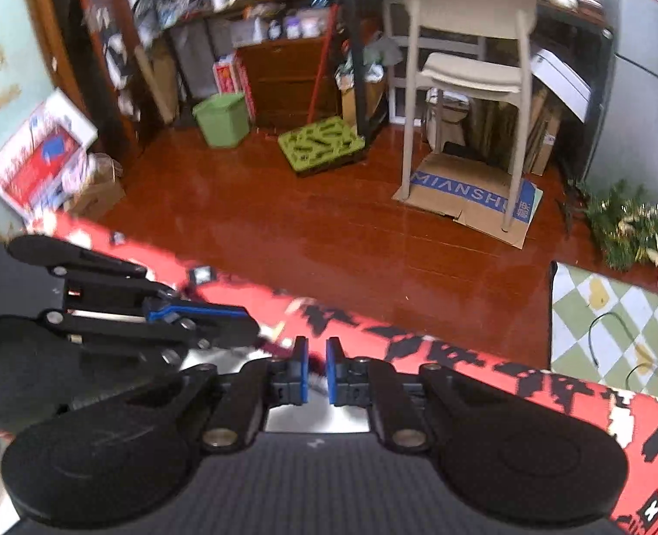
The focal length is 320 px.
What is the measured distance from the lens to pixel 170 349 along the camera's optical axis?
0.126m

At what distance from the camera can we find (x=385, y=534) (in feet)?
0.117

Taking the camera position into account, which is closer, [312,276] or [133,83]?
[312,276]

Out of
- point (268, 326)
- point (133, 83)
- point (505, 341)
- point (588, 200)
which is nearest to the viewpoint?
point (268, 326)

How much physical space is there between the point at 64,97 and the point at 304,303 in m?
1.634

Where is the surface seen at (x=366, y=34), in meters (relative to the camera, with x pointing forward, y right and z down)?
(1.083, 0.166, -0.974)

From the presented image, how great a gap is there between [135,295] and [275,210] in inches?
39.03

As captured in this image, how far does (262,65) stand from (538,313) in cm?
150.1

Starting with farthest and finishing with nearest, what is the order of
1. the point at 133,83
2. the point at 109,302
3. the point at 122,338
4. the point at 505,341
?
the point at 133,83 > the point at 505,341 > the point at 109,302 > the point at 122,338

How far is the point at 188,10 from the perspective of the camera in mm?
1226

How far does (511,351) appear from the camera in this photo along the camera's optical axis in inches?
26.22

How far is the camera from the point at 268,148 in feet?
4.657

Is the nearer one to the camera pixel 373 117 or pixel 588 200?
pixel 588 200

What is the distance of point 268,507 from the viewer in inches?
1.58

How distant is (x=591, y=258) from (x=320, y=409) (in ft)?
3.541

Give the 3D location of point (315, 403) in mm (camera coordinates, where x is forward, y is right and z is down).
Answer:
(159, -7, 72)

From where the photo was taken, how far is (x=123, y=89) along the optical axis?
1.364 m

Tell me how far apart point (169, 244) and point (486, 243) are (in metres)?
1.069

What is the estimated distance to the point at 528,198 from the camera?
3.216 ft

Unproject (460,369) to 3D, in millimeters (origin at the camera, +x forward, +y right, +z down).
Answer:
(163, 74, 57)

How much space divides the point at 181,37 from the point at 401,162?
5.622 ft

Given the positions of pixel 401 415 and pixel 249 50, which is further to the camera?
pixel 249 50

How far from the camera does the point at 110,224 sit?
3.958ft
